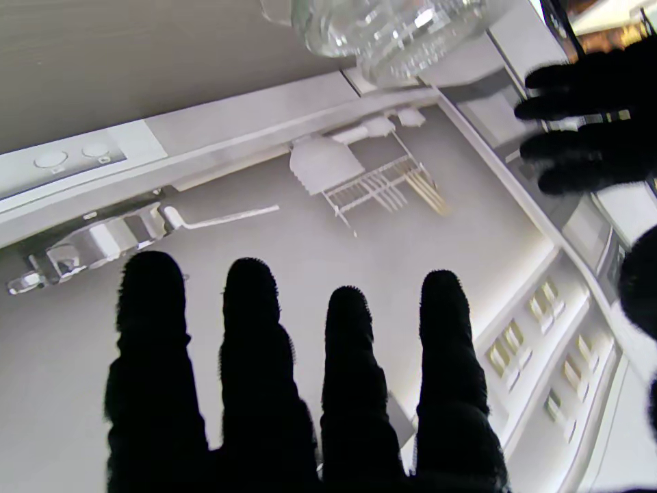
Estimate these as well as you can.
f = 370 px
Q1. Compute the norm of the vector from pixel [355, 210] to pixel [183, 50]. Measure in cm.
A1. 27.8

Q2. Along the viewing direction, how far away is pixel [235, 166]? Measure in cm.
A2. 48.0

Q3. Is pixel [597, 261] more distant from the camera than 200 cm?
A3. No.

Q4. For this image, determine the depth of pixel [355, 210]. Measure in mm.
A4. 522

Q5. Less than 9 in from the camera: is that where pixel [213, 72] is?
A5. No.

